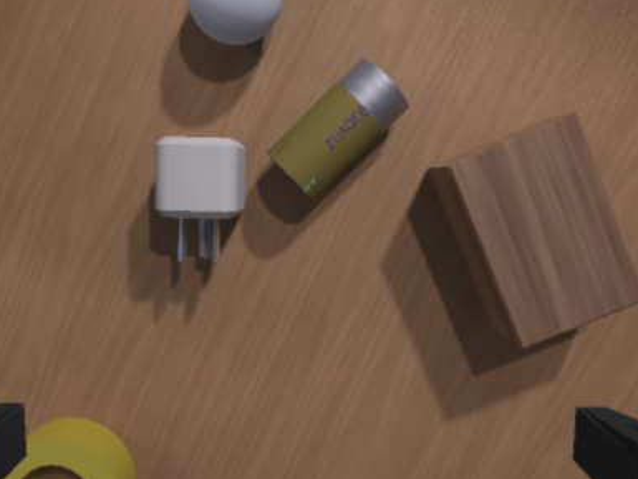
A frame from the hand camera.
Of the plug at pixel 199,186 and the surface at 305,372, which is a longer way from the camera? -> the surface at 305,372
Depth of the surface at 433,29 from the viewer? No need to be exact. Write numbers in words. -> twenty-two centimetres
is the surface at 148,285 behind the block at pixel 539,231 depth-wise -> yes
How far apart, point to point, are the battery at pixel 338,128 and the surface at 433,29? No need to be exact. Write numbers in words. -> six centimetres
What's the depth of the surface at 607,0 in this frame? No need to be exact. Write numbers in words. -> twenty-two centimetres
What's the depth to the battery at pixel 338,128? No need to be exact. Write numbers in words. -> nineteen centimetres
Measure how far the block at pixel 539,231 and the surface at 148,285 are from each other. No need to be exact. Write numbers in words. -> fifteen centimetres
